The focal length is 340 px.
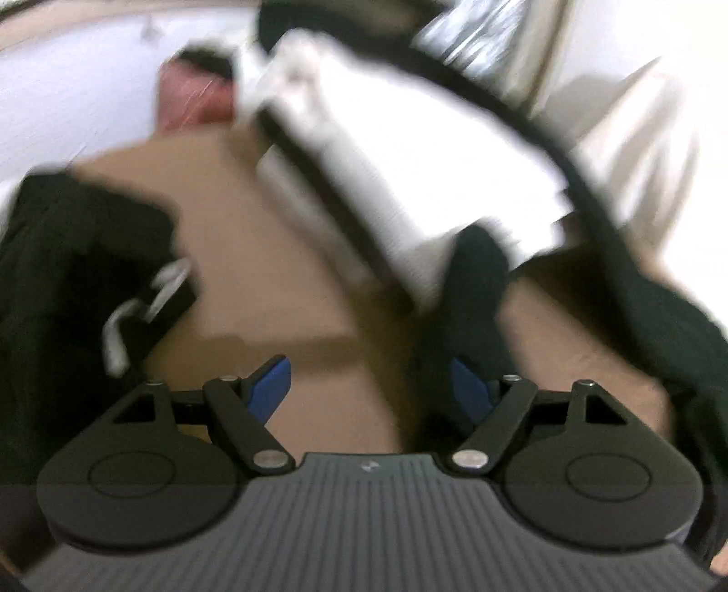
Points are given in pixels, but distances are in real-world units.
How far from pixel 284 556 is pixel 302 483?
0.02 meters

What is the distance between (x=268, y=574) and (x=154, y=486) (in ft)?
0.10

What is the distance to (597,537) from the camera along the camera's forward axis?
36 mm

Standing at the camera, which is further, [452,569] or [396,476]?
[396,476]

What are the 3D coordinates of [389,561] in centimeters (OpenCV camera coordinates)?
(0.3, 3.8, 4.0)

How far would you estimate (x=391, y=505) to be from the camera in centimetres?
5.1

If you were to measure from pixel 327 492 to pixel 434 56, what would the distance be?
30.7 cm

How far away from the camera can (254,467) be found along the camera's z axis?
60 mm

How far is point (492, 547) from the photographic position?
40mm

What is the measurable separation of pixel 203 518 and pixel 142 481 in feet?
0.06

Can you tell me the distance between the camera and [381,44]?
9.03 inches

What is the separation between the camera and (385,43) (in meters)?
0.23

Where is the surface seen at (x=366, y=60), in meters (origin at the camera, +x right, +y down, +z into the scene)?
(-0.002, -0.210, 0.237)

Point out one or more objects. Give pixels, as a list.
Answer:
- black garment (473, 282)

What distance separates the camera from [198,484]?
5.1 centimetres

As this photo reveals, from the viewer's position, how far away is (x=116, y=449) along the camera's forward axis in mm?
56
